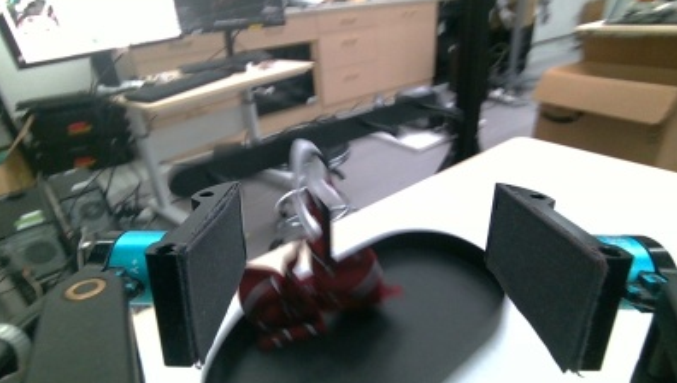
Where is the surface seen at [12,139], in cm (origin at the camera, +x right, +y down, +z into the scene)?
(-191.6, -30.7, 212.0)

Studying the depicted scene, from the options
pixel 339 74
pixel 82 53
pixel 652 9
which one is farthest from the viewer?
pixel 339 74

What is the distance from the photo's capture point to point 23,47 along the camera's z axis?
1174 mm

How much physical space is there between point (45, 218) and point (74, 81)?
1.74 meters

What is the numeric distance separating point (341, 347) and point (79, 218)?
1451mm

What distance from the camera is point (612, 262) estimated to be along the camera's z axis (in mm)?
67

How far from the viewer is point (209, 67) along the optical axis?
5.433ft

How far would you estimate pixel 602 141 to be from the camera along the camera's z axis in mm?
1591

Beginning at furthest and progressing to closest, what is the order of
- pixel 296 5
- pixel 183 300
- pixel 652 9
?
pixel 296 5
pixel 652 9
pixel 183 300

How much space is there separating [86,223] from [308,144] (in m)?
1.51

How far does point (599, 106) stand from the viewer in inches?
59.16

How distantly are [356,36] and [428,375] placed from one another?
2966 mm

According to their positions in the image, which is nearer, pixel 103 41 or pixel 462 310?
pixel 462 310

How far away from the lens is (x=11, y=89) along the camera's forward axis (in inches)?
90.38

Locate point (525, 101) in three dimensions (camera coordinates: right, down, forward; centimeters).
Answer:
(162.2, -77.9, 323.7)

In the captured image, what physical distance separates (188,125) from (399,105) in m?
1.68

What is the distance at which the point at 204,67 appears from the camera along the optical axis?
1.67 m

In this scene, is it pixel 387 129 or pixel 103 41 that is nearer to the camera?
pixel 387 129

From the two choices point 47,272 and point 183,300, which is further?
point 47,272

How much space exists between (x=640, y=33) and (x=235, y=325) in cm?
197.0

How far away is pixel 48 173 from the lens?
228.4 centimetres

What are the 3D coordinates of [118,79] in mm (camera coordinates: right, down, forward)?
(-915, -466, 1513)

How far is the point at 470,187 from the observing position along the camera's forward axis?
58.4cm
